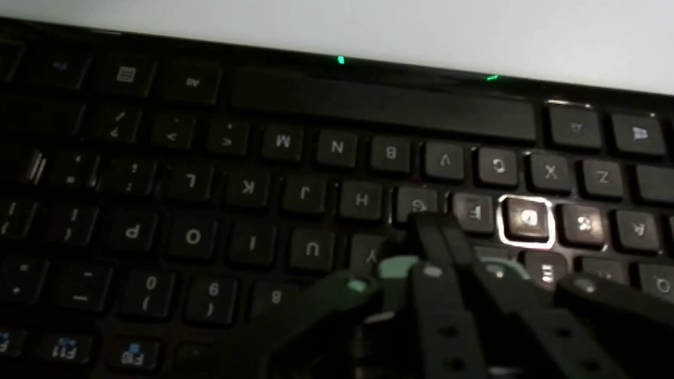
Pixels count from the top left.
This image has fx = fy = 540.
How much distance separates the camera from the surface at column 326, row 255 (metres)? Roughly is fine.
Close to 0.17 m.

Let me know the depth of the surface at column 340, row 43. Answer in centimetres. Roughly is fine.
It's roughly 23 cm from the lens.

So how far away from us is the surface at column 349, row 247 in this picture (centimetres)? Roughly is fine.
I'd say 18 cm.

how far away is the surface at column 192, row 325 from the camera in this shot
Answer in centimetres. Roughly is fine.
I'd estimate 16 cm.

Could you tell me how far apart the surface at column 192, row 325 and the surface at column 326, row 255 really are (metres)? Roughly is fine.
I get 0.05 m.

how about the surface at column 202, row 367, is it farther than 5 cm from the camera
Yep.

